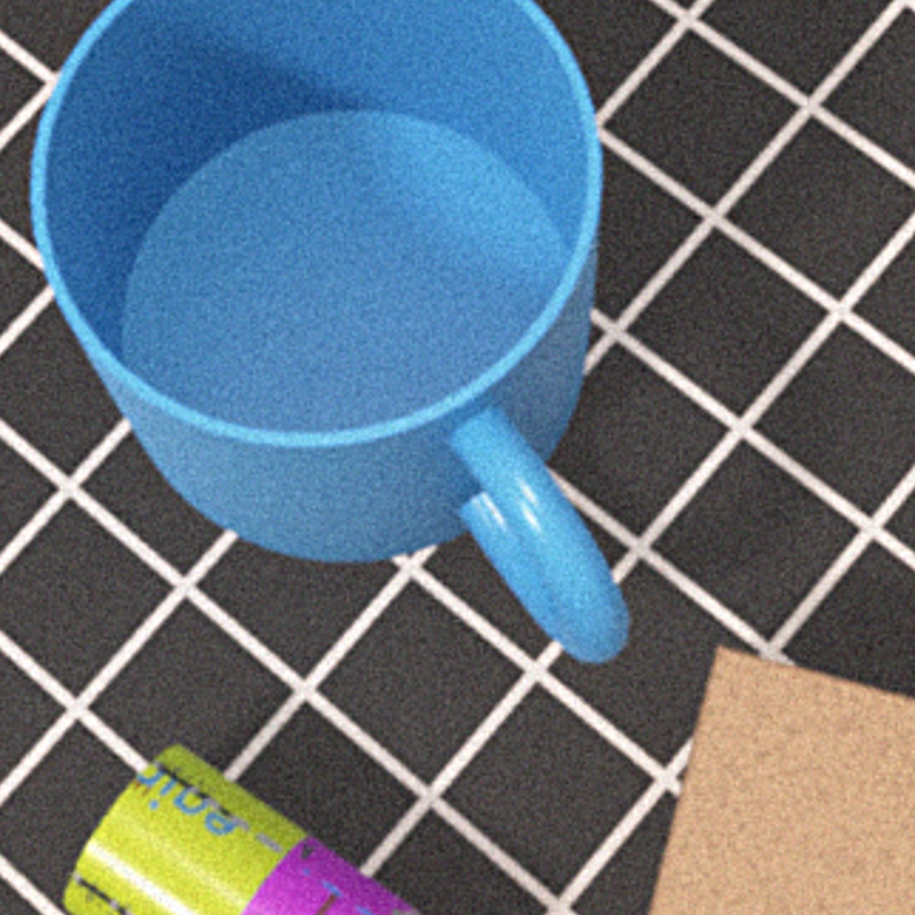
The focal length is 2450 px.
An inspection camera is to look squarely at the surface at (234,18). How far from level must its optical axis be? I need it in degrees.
0
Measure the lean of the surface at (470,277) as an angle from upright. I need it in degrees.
90
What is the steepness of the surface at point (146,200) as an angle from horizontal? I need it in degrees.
88
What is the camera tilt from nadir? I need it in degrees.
16
